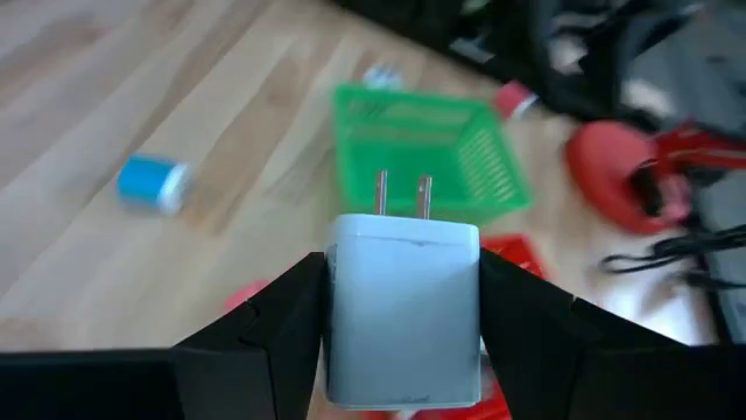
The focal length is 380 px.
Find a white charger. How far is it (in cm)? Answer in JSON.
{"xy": [402, 331], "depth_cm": 9.1}
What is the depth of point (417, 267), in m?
0.095
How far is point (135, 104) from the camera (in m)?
0.301
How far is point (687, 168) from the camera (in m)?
0.367
